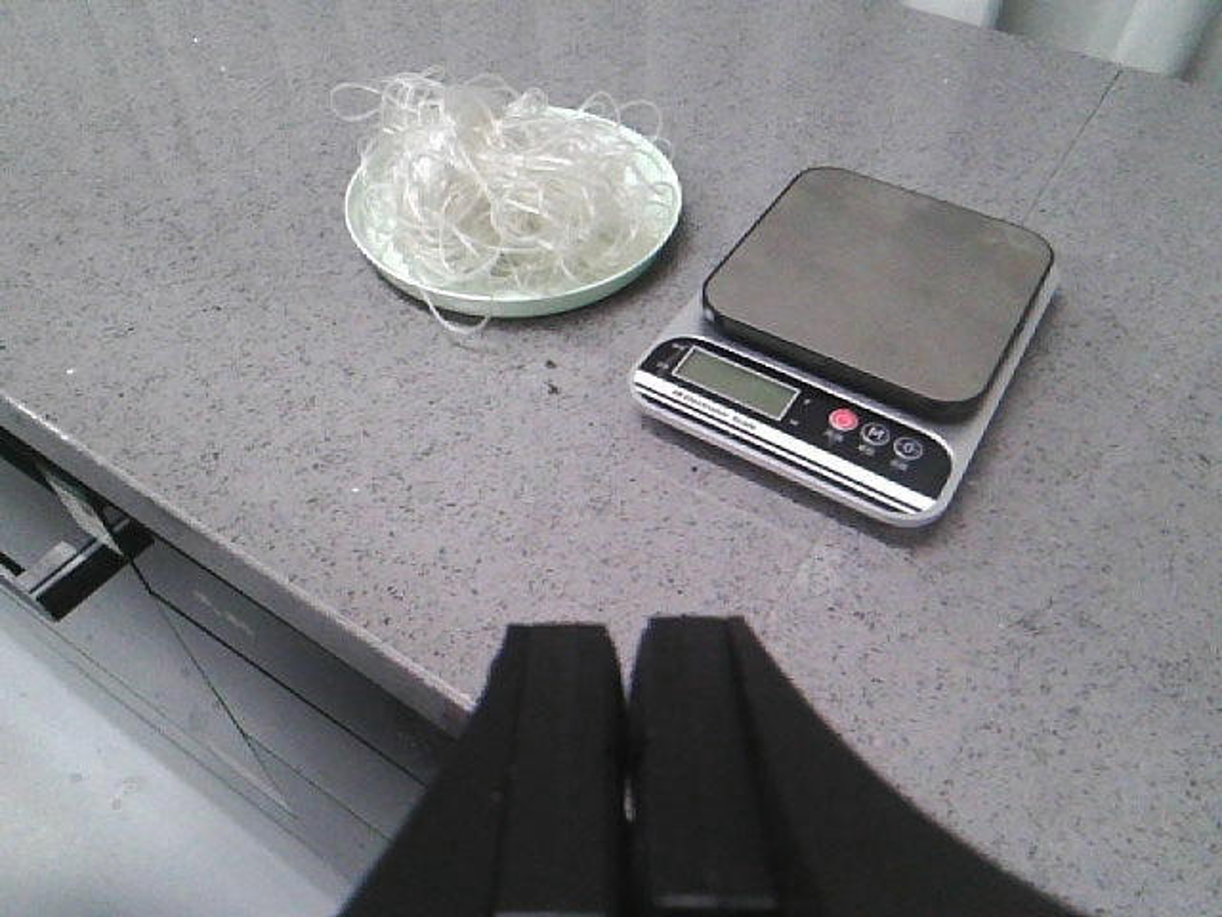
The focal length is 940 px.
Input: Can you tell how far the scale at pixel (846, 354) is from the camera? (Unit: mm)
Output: Around 415 mm.
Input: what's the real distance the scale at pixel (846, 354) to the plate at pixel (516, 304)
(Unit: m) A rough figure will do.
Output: Around 0.16 m.
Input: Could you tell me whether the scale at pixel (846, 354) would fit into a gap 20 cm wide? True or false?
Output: True.
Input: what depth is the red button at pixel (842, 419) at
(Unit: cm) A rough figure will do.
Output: Around 41 cm.
